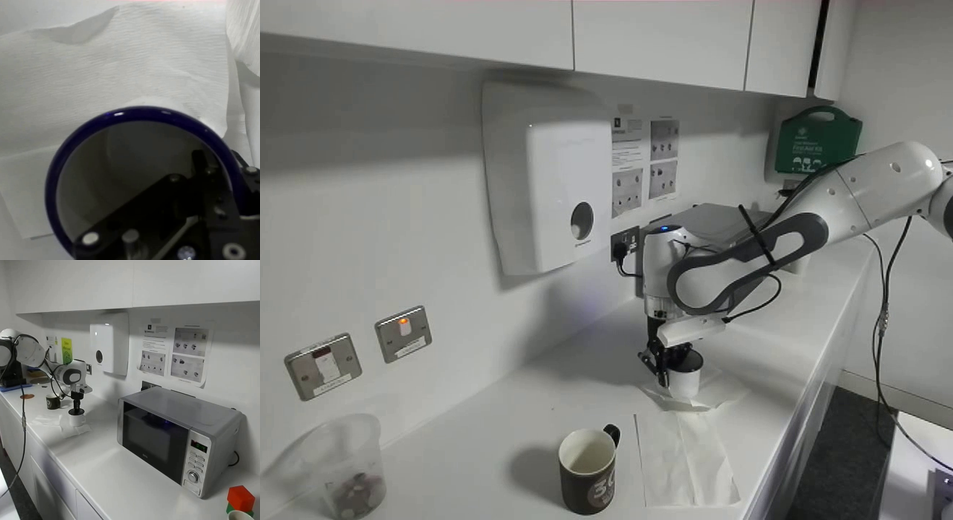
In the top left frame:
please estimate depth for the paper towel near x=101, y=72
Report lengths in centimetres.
18.2 centimetres from the camera.
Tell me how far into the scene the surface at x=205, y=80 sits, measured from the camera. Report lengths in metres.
0.172 metres from the camera.
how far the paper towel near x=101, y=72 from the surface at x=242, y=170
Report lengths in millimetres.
About 116 millimetres, straight-line.
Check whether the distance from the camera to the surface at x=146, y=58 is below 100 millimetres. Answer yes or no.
No.
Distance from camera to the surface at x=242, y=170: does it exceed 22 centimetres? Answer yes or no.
No.
